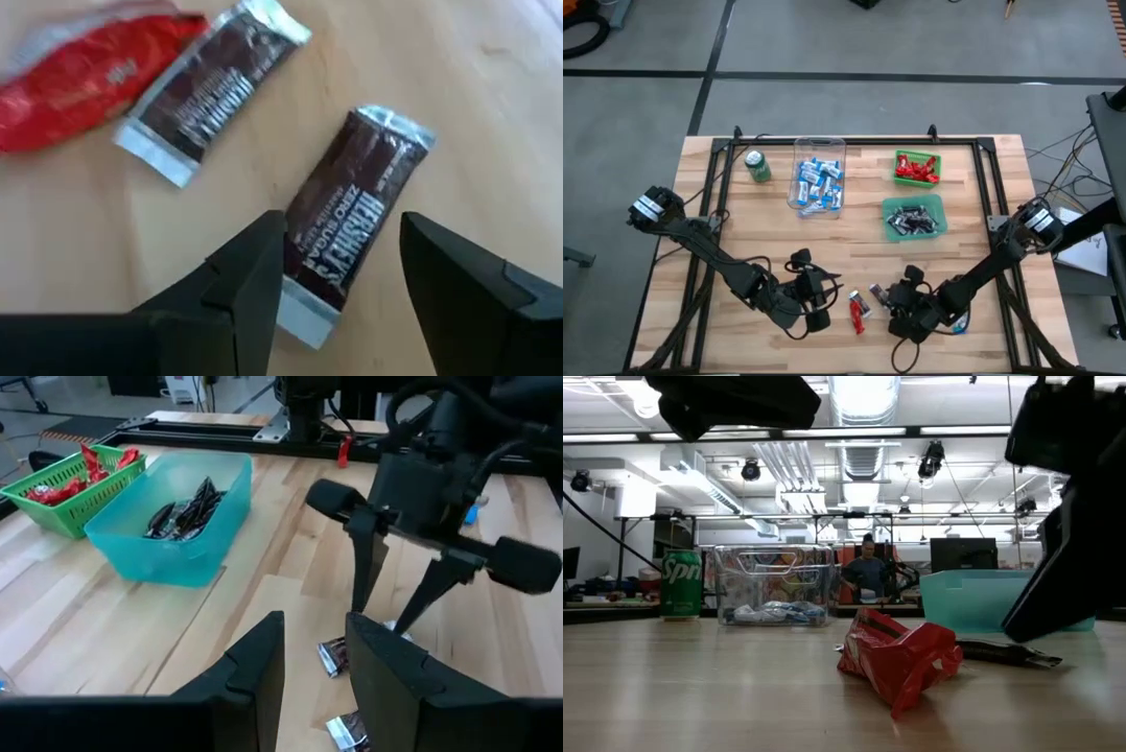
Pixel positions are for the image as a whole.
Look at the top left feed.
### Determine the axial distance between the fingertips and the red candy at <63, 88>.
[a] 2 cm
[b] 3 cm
[b]

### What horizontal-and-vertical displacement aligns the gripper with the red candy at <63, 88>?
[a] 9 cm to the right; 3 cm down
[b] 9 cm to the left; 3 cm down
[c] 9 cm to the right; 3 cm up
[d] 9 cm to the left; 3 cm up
[d]

